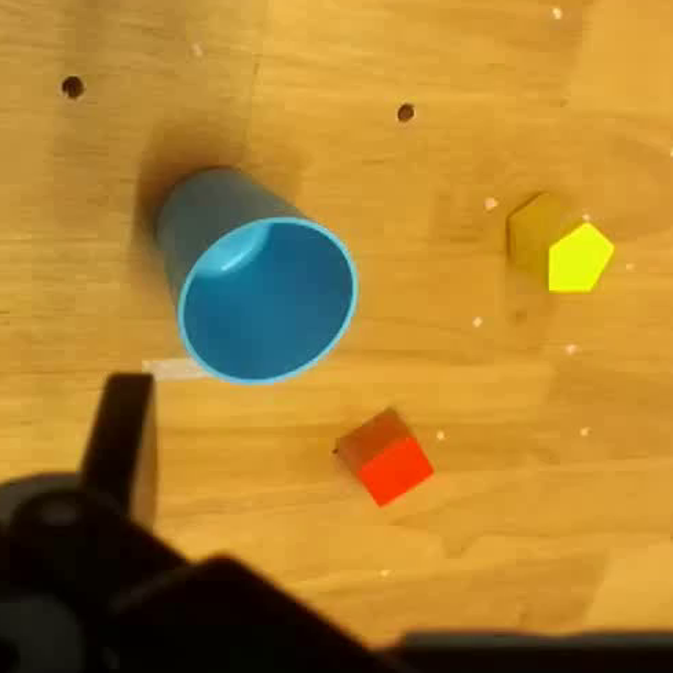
Suppose the yellow cube seen at (x=560, y=249) is dragged straight away from the cup seen at (x=260, y=270). Which way does it move in the camera's view, left or right?
right
For someone standing across from the camera and looking straight back at it, is the yellow cube seen at (x=560, y=249) to the right or left of the cup seen at (x=260, y=270)?
left
